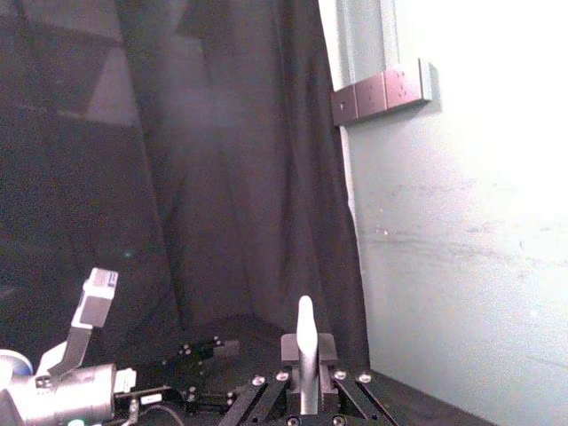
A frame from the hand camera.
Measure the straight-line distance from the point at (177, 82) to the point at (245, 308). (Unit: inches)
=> 23.6 in
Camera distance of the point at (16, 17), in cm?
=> 67.3 cm
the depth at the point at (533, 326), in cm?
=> 65.3 cm
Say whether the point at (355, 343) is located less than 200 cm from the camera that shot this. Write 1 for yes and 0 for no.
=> 1
